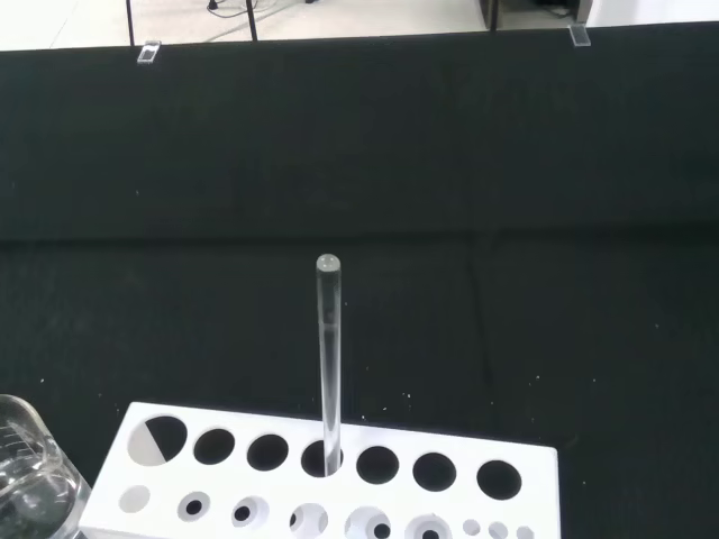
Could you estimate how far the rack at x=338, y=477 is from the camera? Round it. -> I'd estimate 34 cm.
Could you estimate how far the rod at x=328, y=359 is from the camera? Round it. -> I'd estimate 26 cm.
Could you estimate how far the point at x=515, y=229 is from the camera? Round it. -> I'd estimate 58 cm.
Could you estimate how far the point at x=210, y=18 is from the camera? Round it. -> I'd estimate 242 cm.
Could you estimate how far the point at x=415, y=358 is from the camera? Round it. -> I'd estimate 50 cm.
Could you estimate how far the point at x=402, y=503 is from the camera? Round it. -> I'd estimate 33 cm.
